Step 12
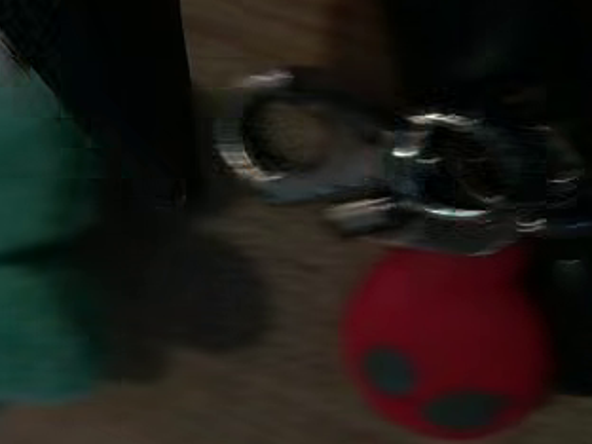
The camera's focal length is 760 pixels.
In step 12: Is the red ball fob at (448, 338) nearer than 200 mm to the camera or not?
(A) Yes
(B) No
(A) Yes
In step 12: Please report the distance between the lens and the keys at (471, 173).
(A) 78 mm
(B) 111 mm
(B) 111 mm
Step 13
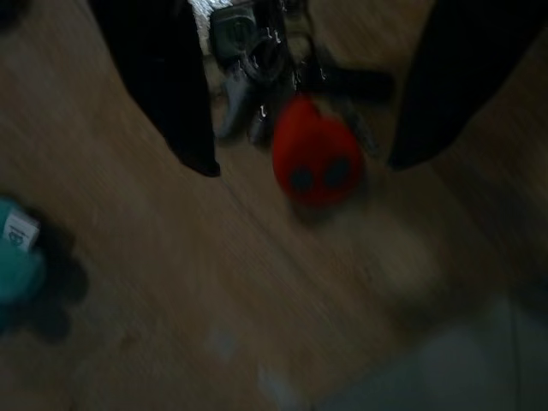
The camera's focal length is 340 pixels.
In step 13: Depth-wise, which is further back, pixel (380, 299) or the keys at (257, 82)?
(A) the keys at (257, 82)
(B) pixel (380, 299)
(B) pixel (380, 299)
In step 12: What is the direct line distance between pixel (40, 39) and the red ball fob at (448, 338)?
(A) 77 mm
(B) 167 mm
(A) 77 mm
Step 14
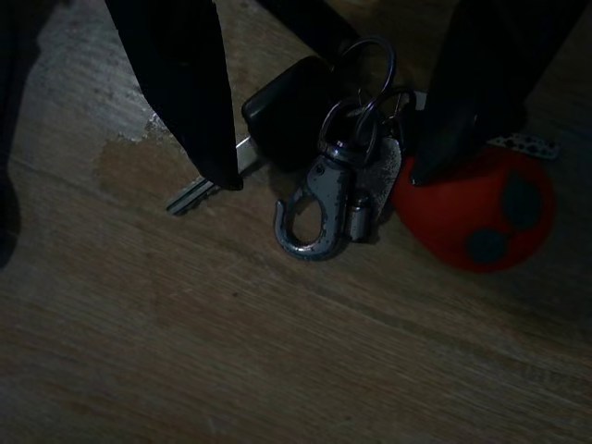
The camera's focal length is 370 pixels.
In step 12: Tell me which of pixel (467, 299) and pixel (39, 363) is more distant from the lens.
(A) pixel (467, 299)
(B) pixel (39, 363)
(B) pixel (39, 363)
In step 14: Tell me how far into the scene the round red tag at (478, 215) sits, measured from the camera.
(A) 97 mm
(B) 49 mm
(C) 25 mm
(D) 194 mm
(A) 97 mm
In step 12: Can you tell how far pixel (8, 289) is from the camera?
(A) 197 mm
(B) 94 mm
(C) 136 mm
(C) 136 mm
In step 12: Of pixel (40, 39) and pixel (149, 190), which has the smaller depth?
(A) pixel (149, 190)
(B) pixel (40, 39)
(B) pixel (40, 39)
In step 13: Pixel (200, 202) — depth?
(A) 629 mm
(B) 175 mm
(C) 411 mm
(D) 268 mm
(B) 175 mm
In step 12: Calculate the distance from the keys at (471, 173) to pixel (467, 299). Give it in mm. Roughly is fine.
22 mm
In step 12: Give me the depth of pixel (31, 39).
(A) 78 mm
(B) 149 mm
(A) 78 mm
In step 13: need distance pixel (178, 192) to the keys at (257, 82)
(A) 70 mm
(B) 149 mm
(A) 70 mm
